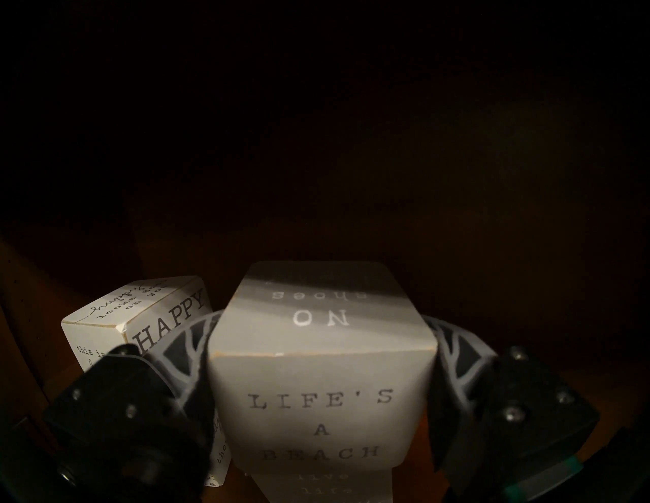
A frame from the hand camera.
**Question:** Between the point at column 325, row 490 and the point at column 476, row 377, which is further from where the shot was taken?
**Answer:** point at column 325, row 490

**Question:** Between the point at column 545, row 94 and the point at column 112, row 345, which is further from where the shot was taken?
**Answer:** point at column 545, row 94

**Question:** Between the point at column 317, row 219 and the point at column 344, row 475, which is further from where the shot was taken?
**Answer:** point at column 317, row 219

